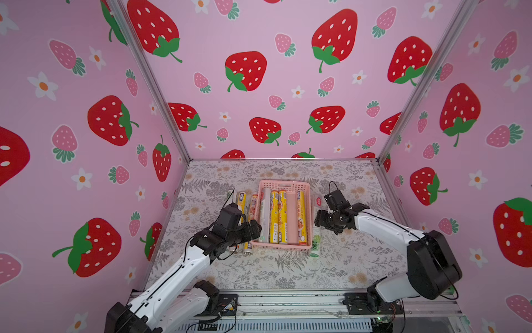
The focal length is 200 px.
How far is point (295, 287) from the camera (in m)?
0.795
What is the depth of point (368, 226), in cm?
58.4
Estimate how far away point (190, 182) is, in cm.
112.7
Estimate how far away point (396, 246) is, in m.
0.505
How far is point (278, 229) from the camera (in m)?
0.926
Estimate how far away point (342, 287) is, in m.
0.796
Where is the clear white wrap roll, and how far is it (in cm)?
(266, 194), 103.5 cm
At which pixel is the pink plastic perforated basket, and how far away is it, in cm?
(257, 246), 86.8 cm
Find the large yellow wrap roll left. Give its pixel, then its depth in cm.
(248, 247), 86.2 cm
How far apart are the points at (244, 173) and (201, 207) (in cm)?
29.9
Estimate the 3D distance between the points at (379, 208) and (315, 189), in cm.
33.0
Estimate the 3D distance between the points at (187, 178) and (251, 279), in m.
0.661
